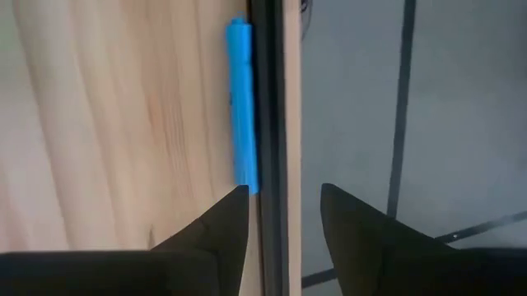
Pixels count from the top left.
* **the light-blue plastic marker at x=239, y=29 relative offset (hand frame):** 2.5 centimeters left; 6.8 centimeters up; 9.1 centimeters forward.
